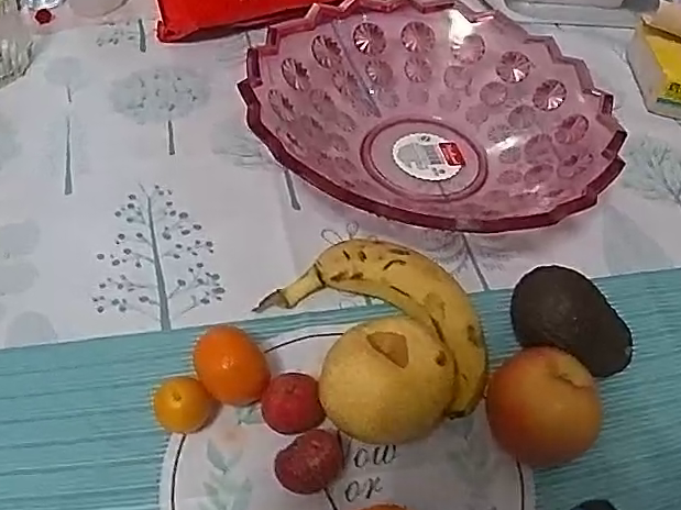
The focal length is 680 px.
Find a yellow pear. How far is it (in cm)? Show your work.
Pixel: (386, 379)
Endpoints: (322, 403), (453, 362)
Size in pixels = sqrt((453 - 322)^2 + (403 - 362)^2) = 137 px
Actual size: about 7.1 cm
Distance = focal length * actual size / size in pixels = 680 * 7.1 / 137 = 35.2 cm
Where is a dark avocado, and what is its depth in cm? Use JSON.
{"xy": [570, 321], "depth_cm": 35.7}
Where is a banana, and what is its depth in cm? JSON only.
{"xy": [408, 286], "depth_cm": 40.1}
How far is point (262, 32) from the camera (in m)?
0.61
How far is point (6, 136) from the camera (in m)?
0.53
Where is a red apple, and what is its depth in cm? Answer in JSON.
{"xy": [540, 418], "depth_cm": 32.2}
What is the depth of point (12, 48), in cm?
56.4
